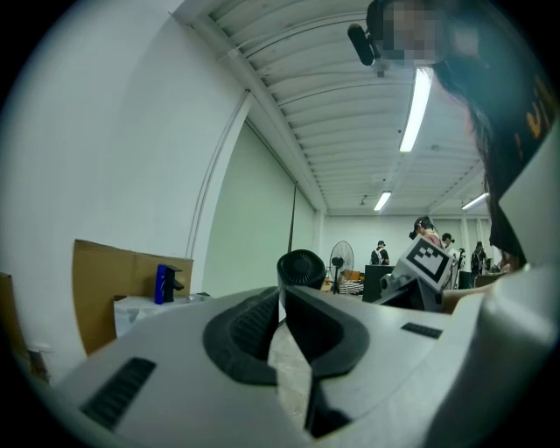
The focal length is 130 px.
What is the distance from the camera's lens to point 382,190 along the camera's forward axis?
276.9 centimetres

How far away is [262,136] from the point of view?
1.555 meters

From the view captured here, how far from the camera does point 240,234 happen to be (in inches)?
51.17

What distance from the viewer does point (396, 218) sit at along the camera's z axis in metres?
3.513

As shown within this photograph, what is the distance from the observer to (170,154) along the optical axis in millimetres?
550

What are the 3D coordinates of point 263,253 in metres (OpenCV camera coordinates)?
(-0.213, 0.392, 1.673)

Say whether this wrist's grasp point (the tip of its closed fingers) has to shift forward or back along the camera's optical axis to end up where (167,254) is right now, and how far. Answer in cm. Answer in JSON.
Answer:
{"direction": "forward", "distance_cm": 45.1}

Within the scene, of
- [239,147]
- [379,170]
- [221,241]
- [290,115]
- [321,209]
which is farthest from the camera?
[321,209]

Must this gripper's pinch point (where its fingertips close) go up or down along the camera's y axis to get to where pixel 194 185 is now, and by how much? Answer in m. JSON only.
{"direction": "up", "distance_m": 0.280}

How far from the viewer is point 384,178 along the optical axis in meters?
2.374

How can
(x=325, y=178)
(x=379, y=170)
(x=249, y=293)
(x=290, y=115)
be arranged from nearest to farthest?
(x=249, y=293) → (x=290, y=115) → (x=379, y=170) → (x=325, y=178)

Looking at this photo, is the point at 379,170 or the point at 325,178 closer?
the point at 379,170

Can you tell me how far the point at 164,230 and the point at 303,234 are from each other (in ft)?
8.934

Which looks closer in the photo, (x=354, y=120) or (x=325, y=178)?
(x=354, y=120)

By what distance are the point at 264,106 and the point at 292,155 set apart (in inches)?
33.93

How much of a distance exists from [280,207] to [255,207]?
60.8 centimetres

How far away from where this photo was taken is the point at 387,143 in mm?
1561

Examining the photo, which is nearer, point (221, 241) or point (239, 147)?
point (221, 241)

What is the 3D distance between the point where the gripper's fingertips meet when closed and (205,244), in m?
0.795

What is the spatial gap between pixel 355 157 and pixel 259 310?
8.857 feet

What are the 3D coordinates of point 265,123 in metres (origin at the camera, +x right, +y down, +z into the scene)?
(-0.185, -1.251, 1.429)

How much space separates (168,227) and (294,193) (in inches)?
89.39

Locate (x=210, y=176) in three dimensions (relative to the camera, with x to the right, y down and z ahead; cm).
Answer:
(-46.2, -31.0, 79.0)

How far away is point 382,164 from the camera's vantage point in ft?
6.619

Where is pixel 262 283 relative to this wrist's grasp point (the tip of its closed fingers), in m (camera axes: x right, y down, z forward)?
(-0.238, 0.756, 1.542)

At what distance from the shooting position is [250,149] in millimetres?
1417

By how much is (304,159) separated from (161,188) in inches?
88.76
